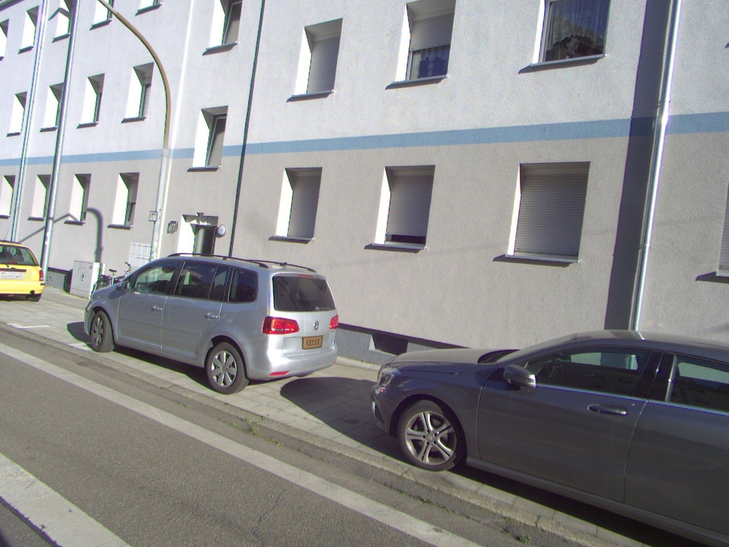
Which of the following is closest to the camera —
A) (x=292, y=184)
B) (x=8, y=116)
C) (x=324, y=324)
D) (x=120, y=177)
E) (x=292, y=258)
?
(x=324, y=324)

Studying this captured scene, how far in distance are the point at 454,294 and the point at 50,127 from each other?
1617 cm

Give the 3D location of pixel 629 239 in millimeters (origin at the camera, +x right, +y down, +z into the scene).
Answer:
(3808, -471, 6510)

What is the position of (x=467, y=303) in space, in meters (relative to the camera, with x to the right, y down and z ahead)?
(1.74, 0.50, 7.62)

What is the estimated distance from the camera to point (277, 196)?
10025 millimetres

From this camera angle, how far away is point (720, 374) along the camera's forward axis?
3217 millimetres

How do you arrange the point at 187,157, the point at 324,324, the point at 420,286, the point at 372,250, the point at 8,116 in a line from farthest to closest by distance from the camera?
the point at 8,116 → the point at 187,157 → the point at 372,250 → the point at 420,286 → the point at 324,324

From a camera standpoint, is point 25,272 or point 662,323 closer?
point 662,323

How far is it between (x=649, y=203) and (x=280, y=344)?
544 cm

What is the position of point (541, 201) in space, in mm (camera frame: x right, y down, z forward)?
(2951, -1156, 7531)

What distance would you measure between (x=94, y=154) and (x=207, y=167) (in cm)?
478

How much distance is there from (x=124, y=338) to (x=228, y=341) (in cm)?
183

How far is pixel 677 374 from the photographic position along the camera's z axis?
3.22 meters

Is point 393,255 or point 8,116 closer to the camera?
point 393,255

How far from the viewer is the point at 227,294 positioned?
5.66 meters

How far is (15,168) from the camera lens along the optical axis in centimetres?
1672

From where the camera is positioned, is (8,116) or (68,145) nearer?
(68,145)

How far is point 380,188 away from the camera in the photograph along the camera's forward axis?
28.5 ft

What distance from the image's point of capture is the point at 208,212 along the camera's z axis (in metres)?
11.2

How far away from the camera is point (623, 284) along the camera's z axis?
6.50 m

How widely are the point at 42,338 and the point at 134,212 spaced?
6940 millimetres

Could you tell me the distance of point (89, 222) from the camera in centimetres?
1388

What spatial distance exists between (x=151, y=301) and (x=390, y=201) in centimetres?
476
